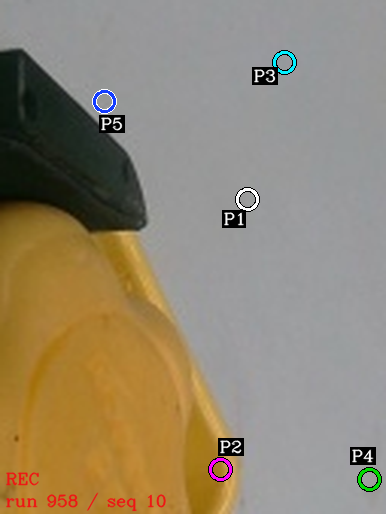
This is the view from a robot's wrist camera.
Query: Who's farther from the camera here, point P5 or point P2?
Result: Point P5
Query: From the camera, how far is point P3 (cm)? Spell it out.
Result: Twenty-seven centimetres
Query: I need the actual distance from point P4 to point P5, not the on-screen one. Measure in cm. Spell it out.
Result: Eighteen centimetres
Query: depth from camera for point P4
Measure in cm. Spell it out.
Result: Twenty-six centimetres
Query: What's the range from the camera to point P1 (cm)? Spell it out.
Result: Twenty-five centimetres
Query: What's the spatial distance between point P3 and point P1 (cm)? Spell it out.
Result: Six centimetres
